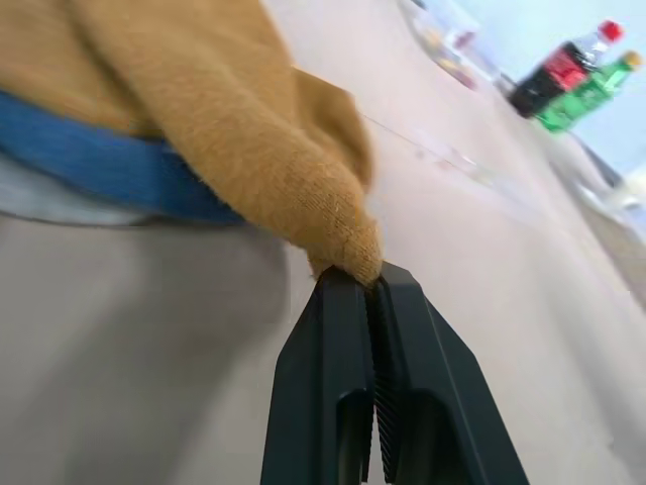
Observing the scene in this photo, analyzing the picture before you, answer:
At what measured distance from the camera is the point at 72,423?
0.082 metres

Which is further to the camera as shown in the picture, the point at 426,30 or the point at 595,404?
the point at 426,30

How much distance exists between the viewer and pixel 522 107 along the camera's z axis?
0.595 metres

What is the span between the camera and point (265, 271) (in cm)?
13.6

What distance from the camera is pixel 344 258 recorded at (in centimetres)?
8.0

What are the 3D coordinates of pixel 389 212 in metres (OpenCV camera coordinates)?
(0.035, -0.016, 0.208)

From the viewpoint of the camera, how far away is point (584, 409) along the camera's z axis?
0.218 m

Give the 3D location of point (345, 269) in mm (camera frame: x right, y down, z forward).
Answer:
(5, 5, 80)

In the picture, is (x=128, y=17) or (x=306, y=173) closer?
(x=306, y=173)

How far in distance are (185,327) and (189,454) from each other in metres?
0.031

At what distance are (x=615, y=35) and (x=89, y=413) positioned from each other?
2.317 ft

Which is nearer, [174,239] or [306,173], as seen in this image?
[306,173]

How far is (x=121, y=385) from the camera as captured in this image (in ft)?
0.299

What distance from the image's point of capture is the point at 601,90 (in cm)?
59.8

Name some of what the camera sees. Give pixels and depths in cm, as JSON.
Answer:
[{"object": "blue sock", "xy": [110, 172], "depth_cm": 10.5}]

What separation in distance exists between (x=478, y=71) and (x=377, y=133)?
0.358 m

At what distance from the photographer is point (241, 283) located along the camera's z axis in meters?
0.127

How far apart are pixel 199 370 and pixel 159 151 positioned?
0.199ft
